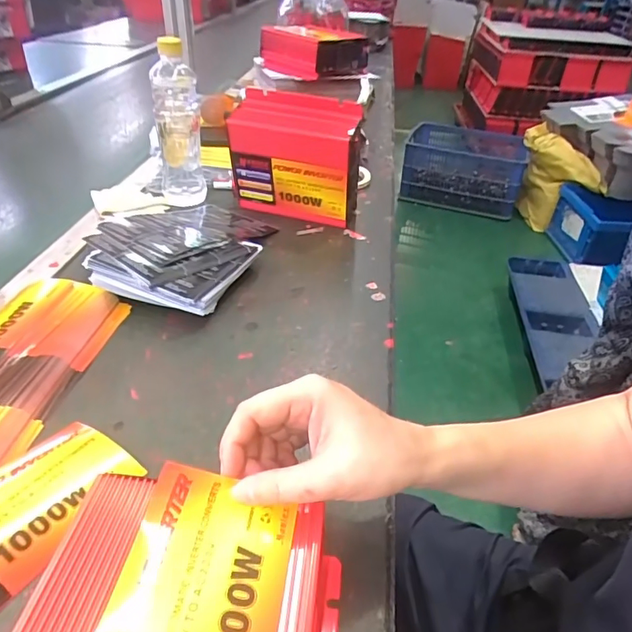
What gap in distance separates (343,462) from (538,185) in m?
2.10

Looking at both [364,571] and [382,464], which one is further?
[364,571]

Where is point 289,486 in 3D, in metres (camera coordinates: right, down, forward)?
(-0.015, 0.093, 0.268)

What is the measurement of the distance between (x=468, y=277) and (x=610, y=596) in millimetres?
1727

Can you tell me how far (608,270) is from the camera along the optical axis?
143.7 cm

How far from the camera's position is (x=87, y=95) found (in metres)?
1.07

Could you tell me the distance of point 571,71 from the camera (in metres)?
2.18

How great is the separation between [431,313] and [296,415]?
1463mm

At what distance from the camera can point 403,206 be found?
7.385 ft

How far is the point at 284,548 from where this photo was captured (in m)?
0.27

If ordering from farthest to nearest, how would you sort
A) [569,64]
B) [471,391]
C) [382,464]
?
[569,64] > [471,391] > [382,464]

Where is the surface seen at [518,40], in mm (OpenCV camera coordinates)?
(938, -1281, 2273)

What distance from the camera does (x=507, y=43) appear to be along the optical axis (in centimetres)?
228.7

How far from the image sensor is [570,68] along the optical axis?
2.17 m

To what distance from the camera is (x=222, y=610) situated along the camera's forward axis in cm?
23.7

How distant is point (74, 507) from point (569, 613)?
0.33 metres

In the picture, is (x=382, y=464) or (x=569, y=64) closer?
(x=382, y=464)

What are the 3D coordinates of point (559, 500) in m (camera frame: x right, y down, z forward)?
(0.168, 0.127, 0.338)

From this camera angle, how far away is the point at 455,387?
4.817ft

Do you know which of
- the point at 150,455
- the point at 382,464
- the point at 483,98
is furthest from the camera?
the point at 483,98

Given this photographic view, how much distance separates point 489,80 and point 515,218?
80.6 cm

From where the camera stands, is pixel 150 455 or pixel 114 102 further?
pixel 114 102

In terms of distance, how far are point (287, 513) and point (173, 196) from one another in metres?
0.55
